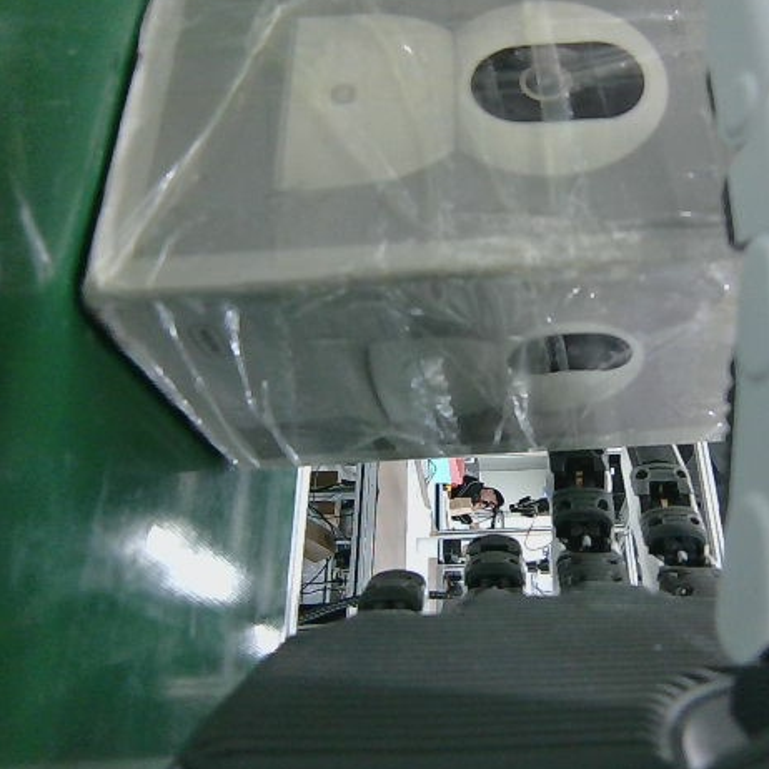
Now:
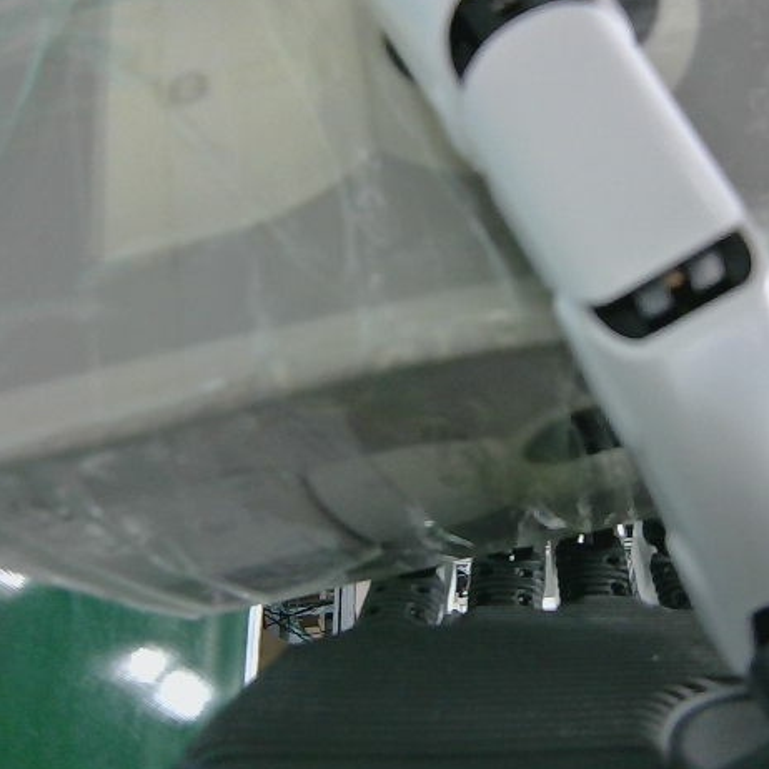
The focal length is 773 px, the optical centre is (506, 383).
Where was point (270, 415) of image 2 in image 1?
moved
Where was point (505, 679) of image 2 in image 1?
moved
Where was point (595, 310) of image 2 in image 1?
moved
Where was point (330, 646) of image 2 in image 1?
on the gripper
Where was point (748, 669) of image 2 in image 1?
on the gripper
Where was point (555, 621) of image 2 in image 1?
on the gripper
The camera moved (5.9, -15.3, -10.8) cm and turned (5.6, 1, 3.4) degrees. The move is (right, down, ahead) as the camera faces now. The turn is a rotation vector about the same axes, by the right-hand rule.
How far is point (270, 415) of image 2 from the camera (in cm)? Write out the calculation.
In image 1: it moved, so can't triangulate
Depth by eye ~ 9.8 cm
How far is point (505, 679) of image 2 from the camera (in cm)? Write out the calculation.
In image 1: it moved, so can't triangulate
Depth by eye ~ 8.5 cm
